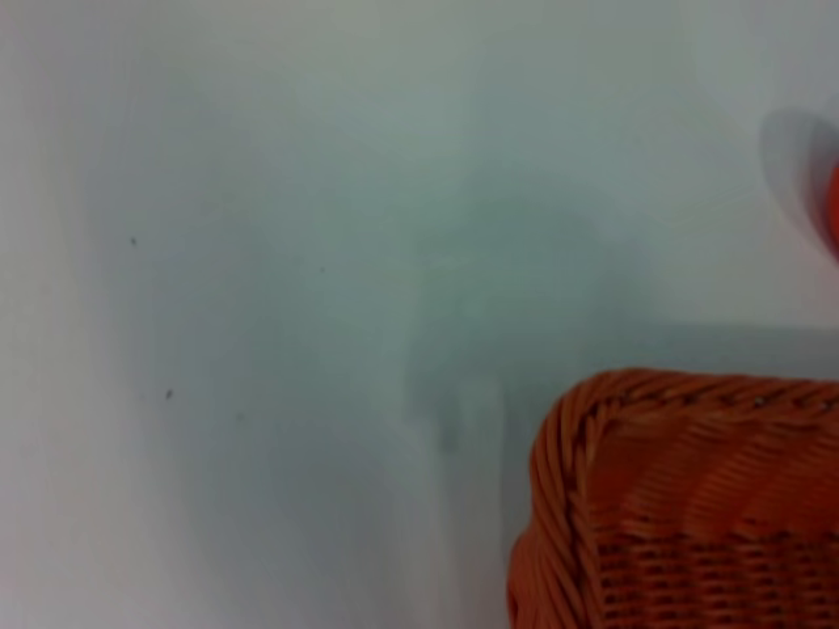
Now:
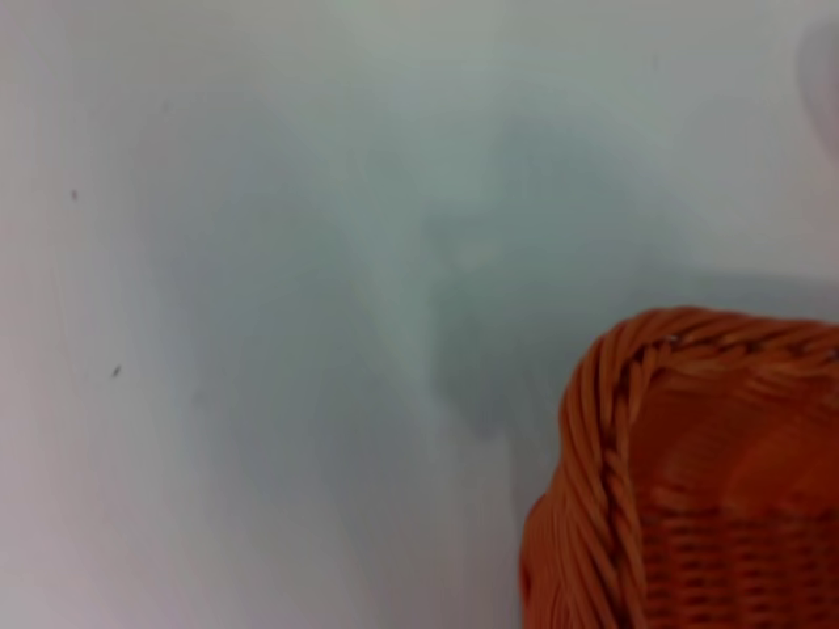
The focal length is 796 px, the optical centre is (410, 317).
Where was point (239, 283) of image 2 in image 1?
[279, 323]
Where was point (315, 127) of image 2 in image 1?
[345, 190]
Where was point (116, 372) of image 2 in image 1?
[169, 394]
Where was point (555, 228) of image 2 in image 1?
[552, 283]
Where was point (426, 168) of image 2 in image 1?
[441, 227]
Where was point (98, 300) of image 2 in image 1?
[158, 335]
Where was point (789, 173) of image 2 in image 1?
[755, 241]
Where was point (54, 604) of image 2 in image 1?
[116, 602]
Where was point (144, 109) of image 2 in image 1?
[199, 170]
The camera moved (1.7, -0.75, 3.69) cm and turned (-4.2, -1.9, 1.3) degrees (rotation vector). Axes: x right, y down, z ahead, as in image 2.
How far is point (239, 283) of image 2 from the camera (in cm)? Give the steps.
Match in image 1: (279, 323)
Lens distortion: small
Without the rotation = (279, 323) rotated by (4.2, 1.9, -1.3) degrees = (305, 267)
Shift in x = 305 - 239 = 66 px
Pixels from centre = 305 - 410 = -105 px
Depth = (focal length * move right - pixels from centre * move ahead) / shift = (796 * 1.7 - (-105) * 3.69) / 66 = (1353.2 - (-387.45)) / 66 = 1740.65 / 66 = 26.4 cm
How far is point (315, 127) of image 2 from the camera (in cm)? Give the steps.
Match in image 1: (345, 190)
Lens distortion: small
Without the rotation = (345, 190) rotated by (4.2, 1.9, -1.3) degrees = (367, 131)
Shift in x = 367 - 315 = 52 px
Pixels from centre = 367 - 410 = -43 px
Depth = (focal length * move right - pixels from centre * move ahead) / shift = (796 * 1.7 - (-43) * 3.69) / 52 = (1353.2 - (-158.67)) / 52 = 1511.87 / 52 = 29.1 cm
